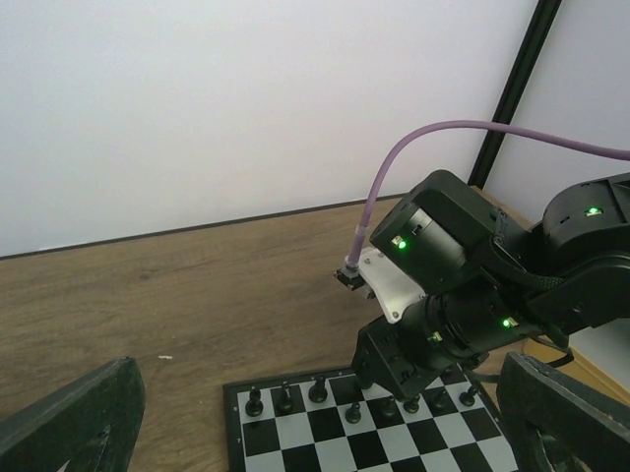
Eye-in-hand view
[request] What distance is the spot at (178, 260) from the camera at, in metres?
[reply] Somewhere near 0.567 m.
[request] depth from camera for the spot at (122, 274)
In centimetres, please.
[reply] That's 52.8 cm.
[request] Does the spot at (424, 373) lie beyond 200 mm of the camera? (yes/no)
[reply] yes
